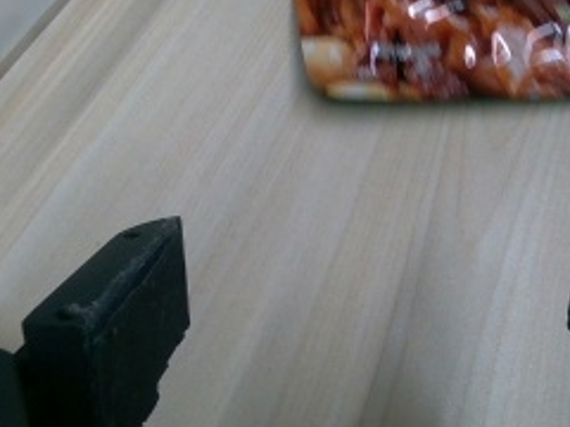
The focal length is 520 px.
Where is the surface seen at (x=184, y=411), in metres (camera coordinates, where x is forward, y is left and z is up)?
(0.131, 0.025, -0.049)

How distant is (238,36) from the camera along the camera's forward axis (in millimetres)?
189

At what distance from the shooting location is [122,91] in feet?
0.575

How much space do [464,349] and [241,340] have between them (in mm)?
61

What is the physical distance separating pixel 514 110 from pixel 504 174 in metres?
0.029

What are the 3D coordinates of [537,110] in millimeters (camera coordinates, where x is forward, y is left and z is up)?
(179, -92, 38)

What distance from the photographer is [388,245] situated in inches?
6.02

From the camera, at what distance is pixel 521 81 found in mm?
174

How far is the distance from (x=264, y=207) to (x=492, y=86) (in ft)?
0.297

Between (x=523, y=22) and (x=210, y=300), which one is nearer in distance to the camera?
(x=210, y=300)

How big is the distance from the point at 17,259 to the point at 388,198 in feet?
0.352

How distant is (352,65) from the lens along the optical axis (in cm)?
17.3

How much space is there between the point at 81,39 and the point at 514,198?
15.6 cm

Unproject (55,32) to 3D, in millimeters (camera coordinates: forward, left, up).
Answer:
(186, 78, 63)

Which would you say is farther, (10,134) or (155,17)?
(155,17)

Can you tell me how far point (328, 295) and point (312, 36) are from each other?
91 mm

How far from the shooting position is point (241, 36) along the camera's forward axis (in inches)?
7.44

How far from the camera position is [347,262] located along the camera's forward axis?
0.493ft

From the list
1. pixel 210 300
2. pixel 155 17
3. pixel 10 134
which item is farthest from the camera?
pixel 155 17

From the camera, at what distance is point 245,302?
0.144 metres

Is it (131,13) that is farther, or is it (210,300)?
(131,13)

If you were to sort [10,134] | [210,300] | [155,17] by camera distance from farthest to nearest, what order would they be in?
[155,17], [10,134], [210,300]

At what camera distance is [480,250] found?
0.153 m
